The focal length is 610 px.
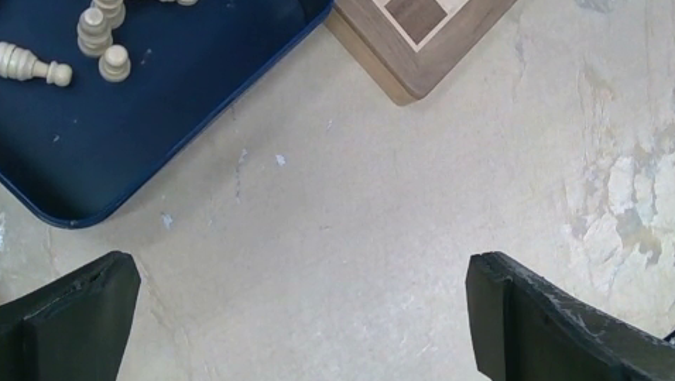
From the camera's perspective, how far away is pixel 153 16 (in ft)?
1.076

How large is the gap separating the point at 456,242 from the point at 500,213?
1.50 inches

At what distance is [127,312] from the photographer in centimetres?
14.3

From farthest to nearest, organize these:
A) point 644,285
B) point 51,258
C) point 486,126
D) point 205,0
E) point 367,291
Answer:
1. point 644,285
2. point 486,126
3. point 367,291
4. point 205,0
5. point 51,258

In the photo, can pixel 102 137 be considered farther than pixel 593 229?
No

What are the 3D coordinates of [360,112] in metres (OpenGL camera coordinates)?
(0.014, 0.048, -0.370)

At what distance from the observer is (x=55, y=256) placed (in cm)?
30.7

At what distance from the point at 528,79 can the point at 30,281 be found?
0.329m

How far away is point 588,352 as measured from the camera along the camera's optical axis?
0.284ft

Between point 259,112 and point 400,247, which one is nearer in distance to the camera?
point 259,112

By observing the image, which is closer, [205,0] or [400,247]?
[205,0]

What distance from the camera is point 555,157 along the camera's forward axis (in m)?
0.419

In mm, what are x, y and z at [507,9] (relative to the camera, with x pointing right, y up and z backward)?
(109, 117, -383)

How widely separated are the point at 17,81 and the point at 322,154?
16.6 centimetres

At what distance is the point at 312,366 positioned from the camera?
1.148ft

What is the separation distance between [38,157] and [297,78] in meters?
0.146

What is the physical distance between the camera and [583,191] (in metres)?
0.425

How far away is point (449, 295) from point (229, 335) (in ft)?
0.454

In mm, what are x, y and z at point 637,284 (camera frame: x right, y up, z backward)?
(216, -67, -437)

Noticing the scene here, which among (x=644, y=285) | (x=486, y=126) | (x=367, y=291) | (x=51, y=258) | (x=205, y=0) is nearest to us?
(x=51, y=258)

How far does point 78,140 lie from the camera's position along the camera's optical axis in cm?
31.1

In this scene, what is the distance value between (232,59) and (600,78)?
0.886 feet

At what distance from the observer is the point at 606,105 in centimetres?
43.7
